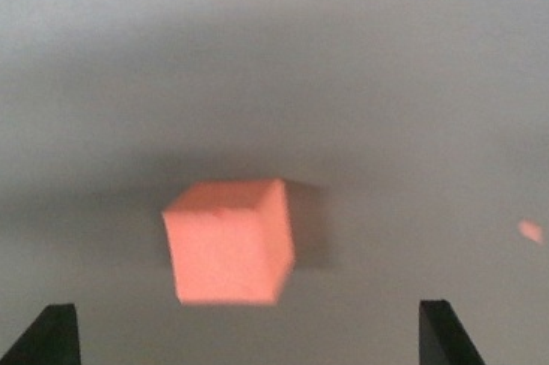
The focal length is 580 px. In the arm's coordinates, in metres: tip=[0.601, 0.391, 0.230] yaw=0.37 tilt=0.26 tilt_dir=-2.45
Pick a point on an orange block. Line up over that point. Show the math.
Orange block: at (229, 228)
Spot straight below the gripper: (350, 126)
Gap right in the picture ≈ -0.060 m
Gap up in the picture ≈ -0.047 m
Picture right, in the arm's axes = (cos(yaw), sin(yaw)) = (cos(0.37), sin(0.37)) = (0.932, 0.362)
Picture up, in the arm's axes = (-sin(yaw), cos(yaw)) = (-0.362, 0.932)
Move = gap right × picture right + gap up × picture up = -0.060 × (0.932, 0.362) + (-0.047) × (-0.362, 0.932) = (-0.039, -0.066) m
New position = tip + move = (0.601, 0.391) + (-0.039, -0.066) = (0.562, 0.325) m
Length of the move = √((-0.039)² + (-0.066)²) = 0.077 m
Already lined up (within 0.02 m)? 0.077 ≥ 0.02, so no
